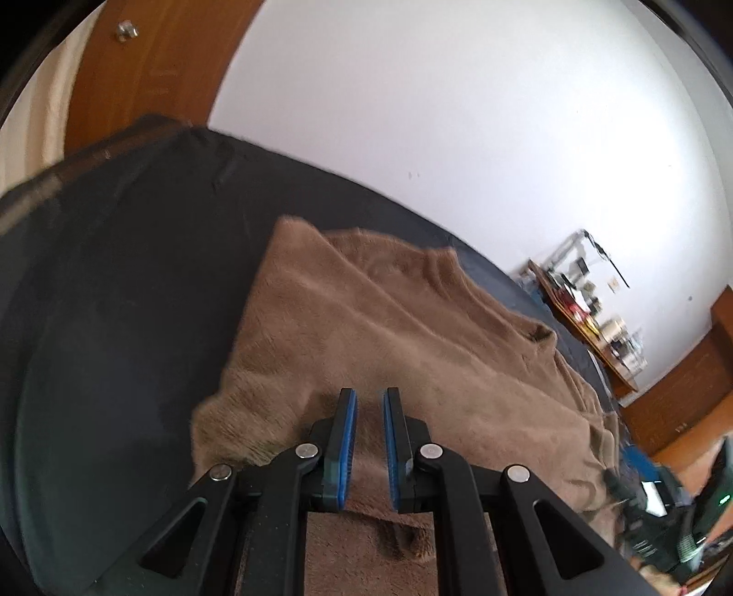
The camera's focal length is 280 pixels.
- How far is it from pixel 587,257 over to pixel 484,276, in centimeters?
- Approx. 178.5 cm
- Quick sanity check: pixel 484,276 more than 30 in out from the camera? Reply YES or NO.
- NO
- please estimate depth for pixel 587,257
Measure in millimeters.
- Approx. 1537 mm
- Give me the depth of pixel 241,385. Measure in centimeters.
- Approx. 12.5 cm
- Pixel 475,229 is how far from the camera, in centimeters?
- Approx. 161.5 cm
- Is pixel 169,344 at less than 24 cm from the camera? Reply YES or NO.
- YES
